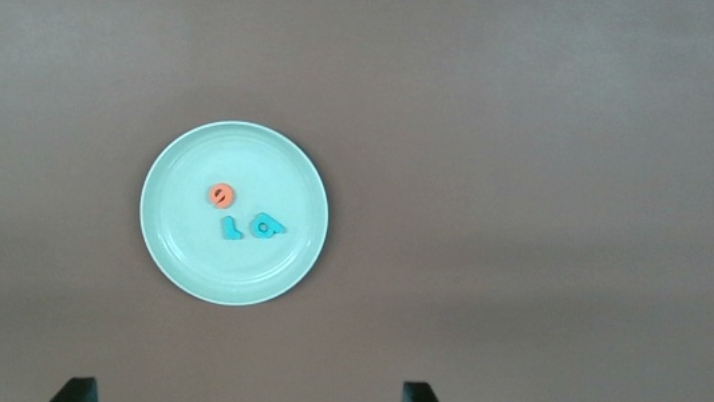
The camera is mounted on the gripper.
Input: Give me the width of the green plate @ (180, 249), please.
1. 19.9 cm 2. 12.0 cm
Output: 1.
